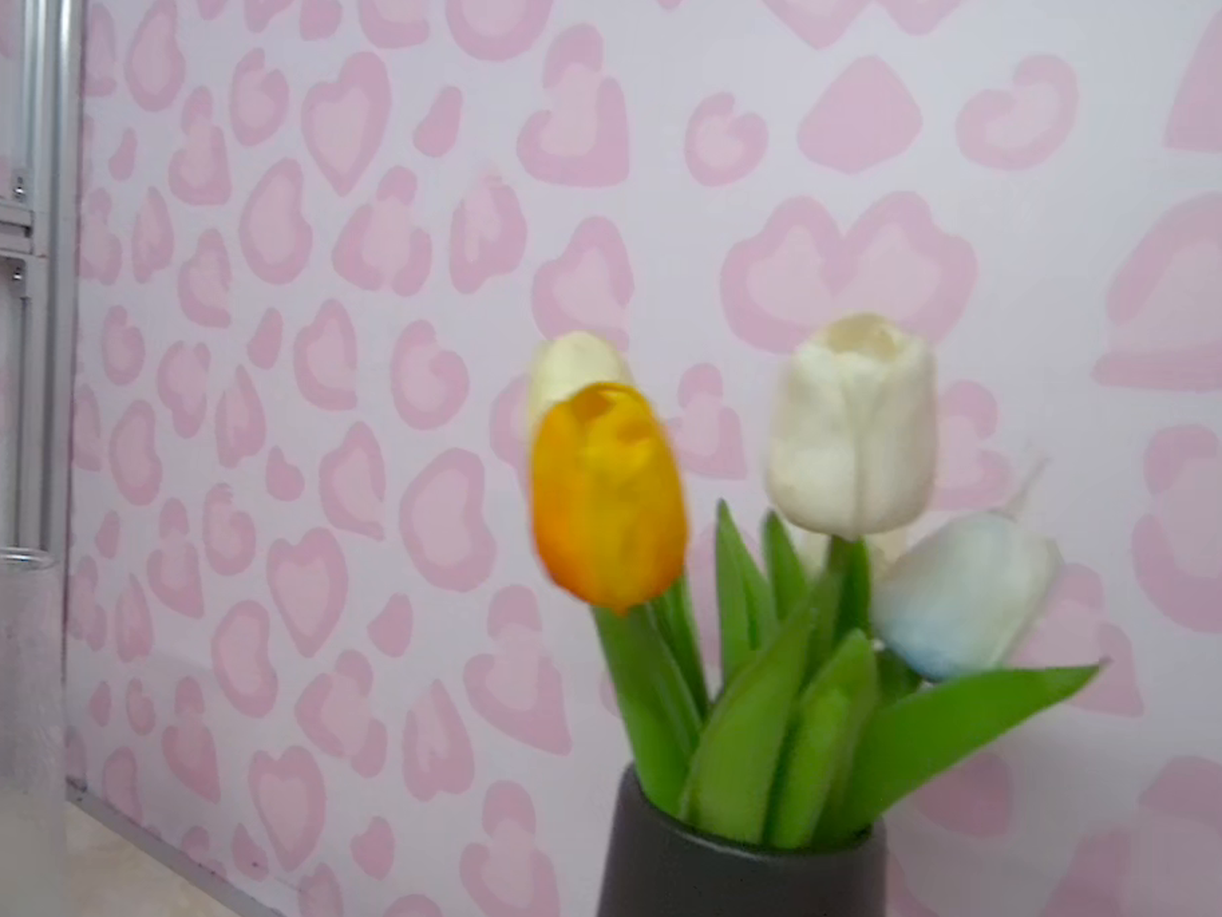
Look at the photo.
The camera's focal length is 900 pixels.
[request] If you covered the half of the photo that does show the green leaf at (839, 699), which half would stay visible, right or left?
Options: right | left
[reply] left
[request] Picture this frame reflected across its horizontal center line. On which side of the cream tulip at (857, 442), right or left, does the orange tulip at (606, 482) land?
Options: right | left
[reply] left
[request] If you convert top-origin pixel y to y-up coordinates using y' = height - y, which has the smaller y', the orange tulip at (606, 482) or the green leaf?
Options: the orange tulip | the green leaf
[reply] the green leaf
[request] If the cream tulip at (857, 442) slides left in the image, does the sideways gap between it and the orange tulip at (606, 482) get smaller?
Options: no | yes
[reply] yes
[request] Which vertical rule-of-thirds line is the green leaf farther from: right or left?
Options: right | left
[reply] left
